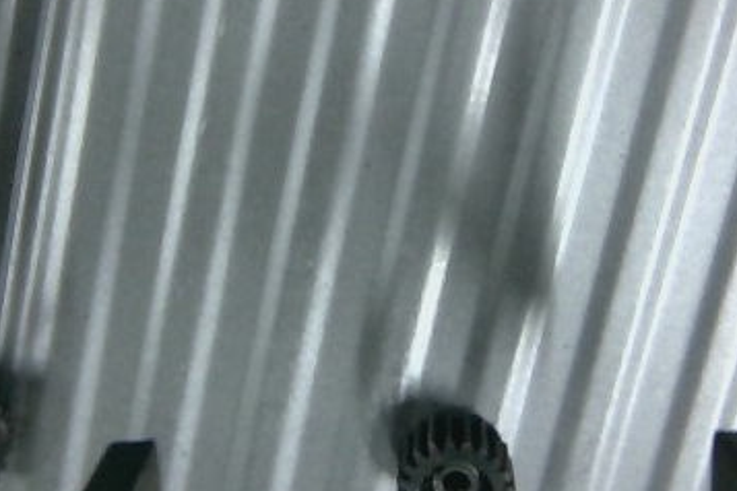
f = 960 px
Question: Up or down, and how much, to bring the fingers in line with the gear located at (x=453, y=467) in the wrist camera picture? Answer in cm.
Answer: down by 0.8 centimeters

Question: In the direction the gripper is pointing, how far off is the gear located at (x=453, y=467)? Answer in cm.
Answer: 1.4 centimeters

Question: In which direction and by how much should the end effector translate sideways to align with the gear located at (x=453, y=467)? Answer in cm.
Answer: right by 0.5 centimeters

